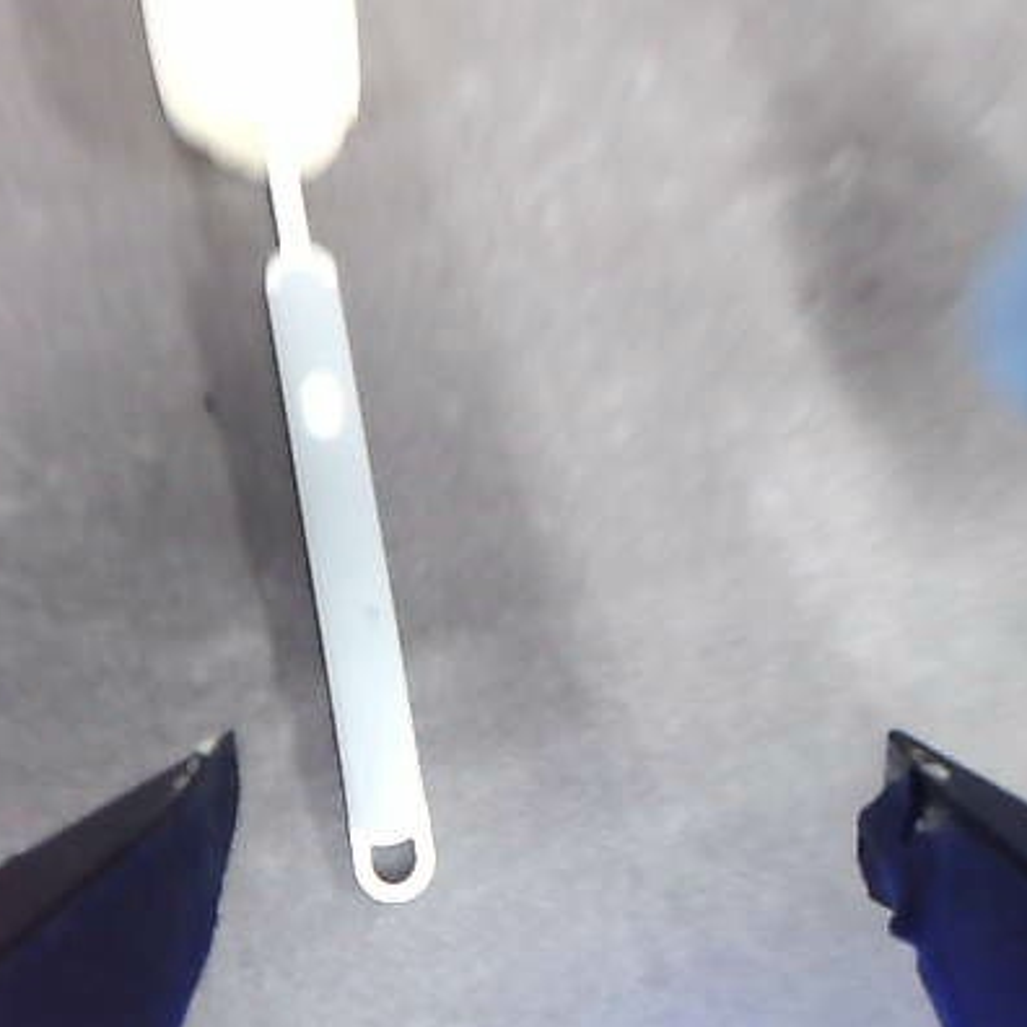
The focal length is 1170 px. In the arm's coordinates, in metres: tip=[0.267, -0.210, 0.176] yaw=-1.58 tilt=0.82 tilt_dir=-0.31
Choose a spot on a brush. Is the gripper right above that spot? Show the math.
Brush: pixel (341, 595)
Spot straight below the gripper: (350, 924)
Offset right in the image ≈ -0.009 m
Offset up in the image ≈ 0.077 m
Image right, in the arm's axes = (cos(yaw), sin(yaw)) = (cos(-1.58), sin(-1.58)) = (-0.009, -1.000)
Image up, in the arm's axes = (-sin(yaw), cos(yaw)) = (1.000, -0.009)
Move = offset right × image right + offset up × image up = -0.009 × (-0.009, -1.000) + 0.077 × (1.000, -0.009) = (0.077, 0.008) m
New position = tip + move = (0.267, -0.210) + (0.077, 0.008) = (0.344, -0.202) m
Length of the move = √(0.077² + 0.008²) = 0.077 m
Lined up (within 0.02 m)? 0.077 ≥ 0.02, so no
